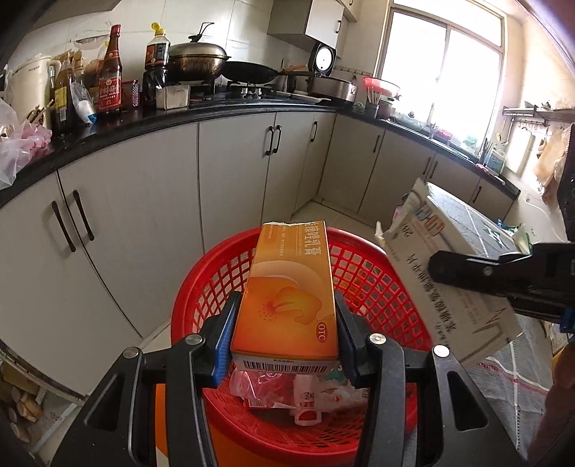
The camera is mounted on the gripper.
I need to know which of the spot at (x=368, y=178) and the spot at (x=305, y=319) is farther from the camera.
A. the spot at (x=305, y=319)
B. the spot at (x=368, y=178)
B.

I need to know which of the spot at (x=197, y=128) and the spot at (x=312, y=292) is farther from the camera.
A. the spot at (x=197, y=128)
B. the spot at (x=312, y=292)
A.

I need to know which of the spot at (x=416, y=267) and the spot at (x=328, y=341) is farther from the camera.
A. the spot at (x=416, y=267)
B. the spot at (x=328, y=341)
A.

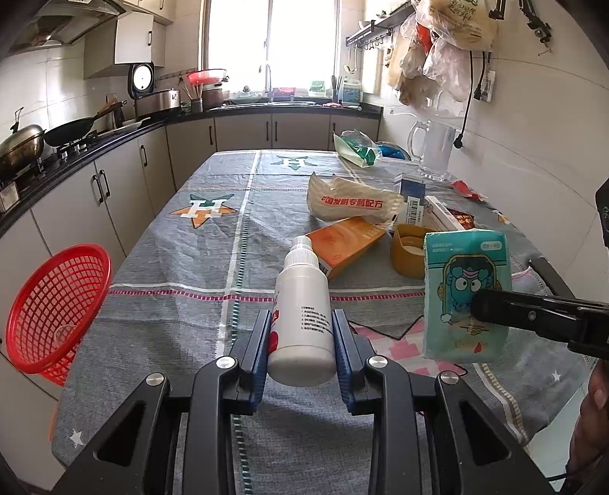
I need to know which of the spot at (x=175, y=143) and the spot at (x=392, y=267) is farther from the camera.
A. the spot at (x=175, y=143)
B. the spot at (x=392, y=267)
A.

I need to know which of the spot at (x=230, y=129) and the spot at (x=461, y=237) is farther from the camera.
A. the spot at (x=461, y=237)
B. the spot at (x=230, y=129)
B.

I need to know which of the spot at (x=356, y=348) and the spot at (x=342, y=418) is farther from the camera.
A. the spot at (x=342, y=418)
B. the spot at (x=356, y=348)
A.

